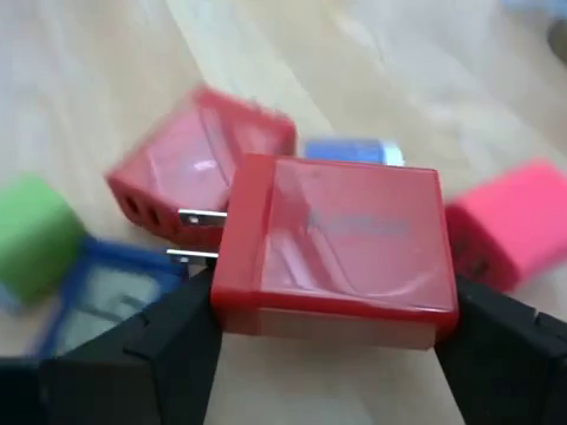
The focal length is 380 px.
Of the two, the spot at pixel (137, 236) and the red block at pixel (333, 250), the farther is the spot at pixel (137, 236).
In this image, the depth of the spot at pixel (330, 296) is roughly 82 millimeters.
Between the spot at pixel (352, 293) and the spot at pixel (64, 262), the one that lies farther from the camera is the spot at pixel (64, 262).
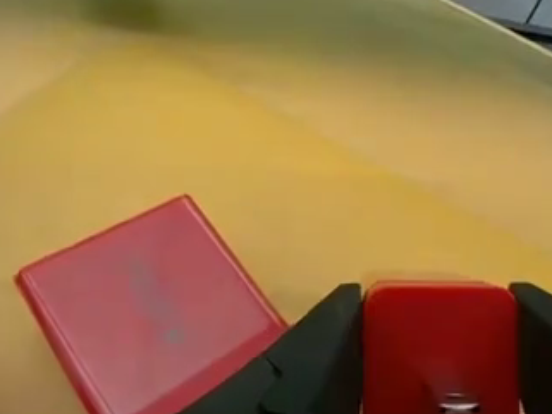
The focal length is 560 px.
Of the two, the spot at pixel (73, 205) and the red block at pixel (441, 390), the farther is the spot at pixel (73, 205).
In this image, the depth of the spot at pixel (81, 48) is roughly 216 millimeters.
